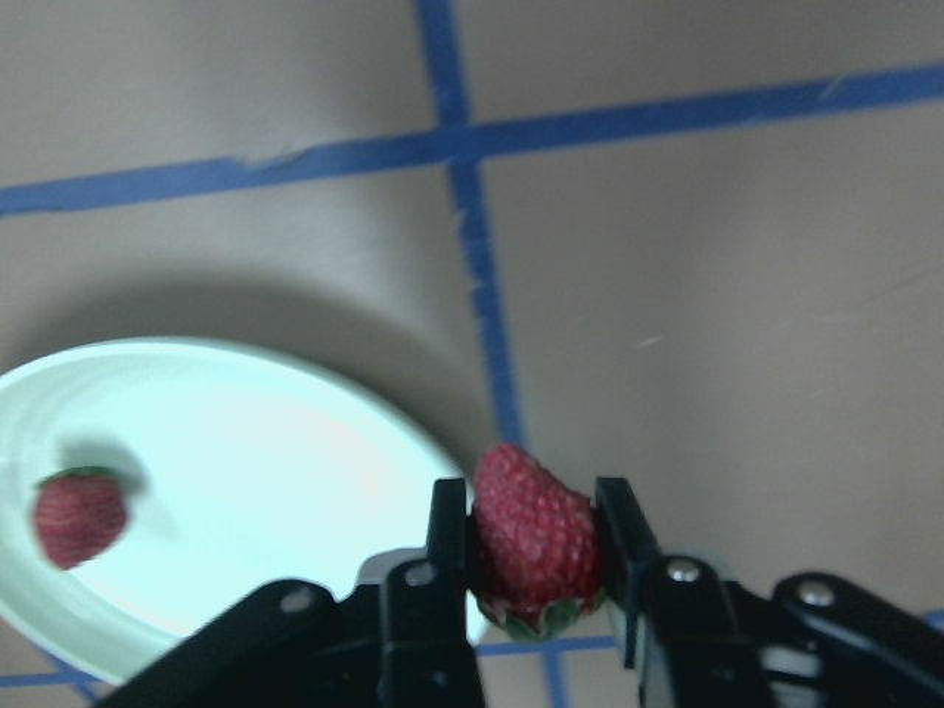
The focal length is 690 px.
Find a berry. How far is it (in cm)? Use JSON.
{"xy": [80, 516], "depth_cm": 24.6}
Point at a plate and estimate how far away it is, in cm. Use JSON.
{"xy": [267, 468], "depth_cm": 24.7}
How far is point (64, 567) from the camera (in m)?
0.251
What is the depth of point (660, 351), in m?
0.226
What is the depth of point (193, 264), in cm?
21.2
